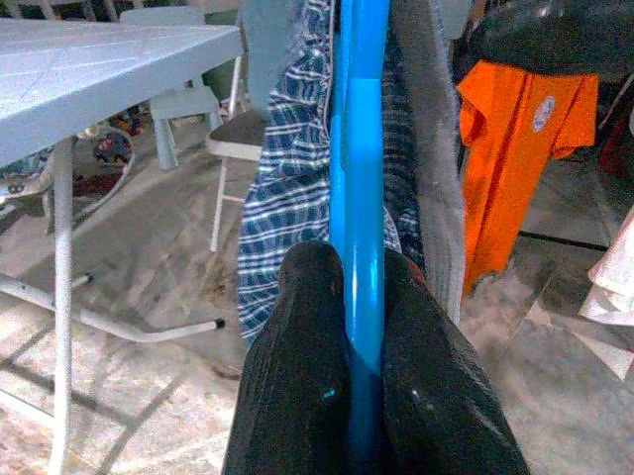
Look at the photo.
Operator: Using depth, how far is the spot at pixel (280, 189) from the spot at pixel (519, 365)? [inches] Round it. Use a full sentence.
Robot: The spot at pixel (519, 365) lies at a distance from the spot at pixel (280, 189) of about 40 in.
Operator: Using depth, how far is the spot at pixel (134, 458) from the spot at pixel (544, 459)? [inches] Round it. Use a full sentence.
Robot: The spot at pixel (544, 459) lies at a distance from the spot at pixel (134, 458) of about 33 in.
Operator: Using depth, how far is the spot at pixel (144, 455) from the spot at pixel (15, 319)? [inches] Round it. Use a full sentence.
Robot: The spot at pixel (15, 319) lies at a distance from the spot at pixel (144, 455) of about 22 in.
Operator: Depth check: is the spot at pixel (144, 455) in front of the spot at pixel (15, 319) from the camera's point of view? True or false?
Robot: true
